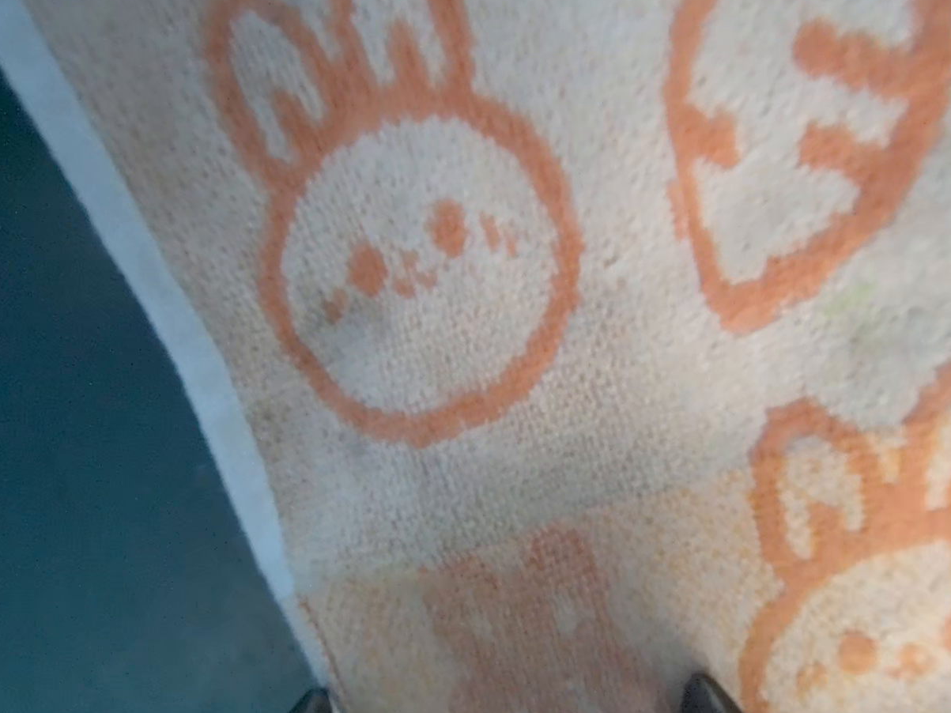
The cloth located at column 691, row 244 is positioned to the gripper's right.
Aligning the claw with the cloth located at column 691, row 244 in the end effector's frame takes 27 mm to the right and 71 mm up.
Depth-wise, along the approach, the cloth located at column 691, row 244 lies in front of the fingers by 12 mm.
